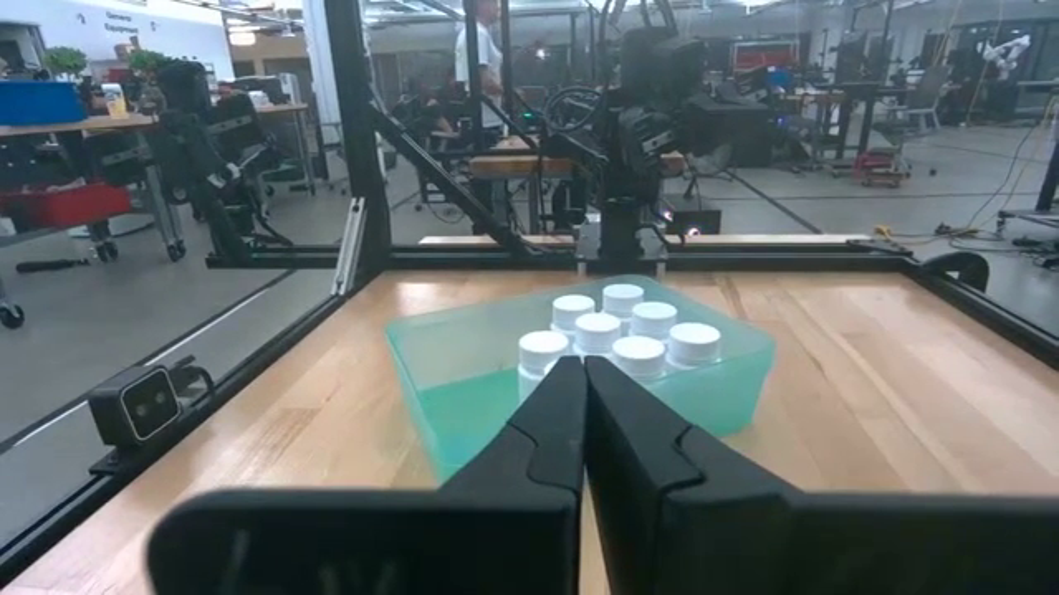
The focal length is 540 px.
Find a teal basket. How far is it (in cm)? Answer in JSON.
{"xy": [454, 346], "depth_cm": 47.5}
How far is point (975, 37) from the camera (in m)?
4.103
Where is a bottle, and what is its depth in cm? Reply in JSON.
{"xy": [692, 352], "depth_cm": 38.4}
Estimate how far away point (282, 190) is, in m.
4.535
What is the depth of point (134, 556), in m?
0.311
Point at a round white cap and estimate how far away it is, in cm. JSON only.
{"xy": [541, 344], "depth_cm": 38.9}
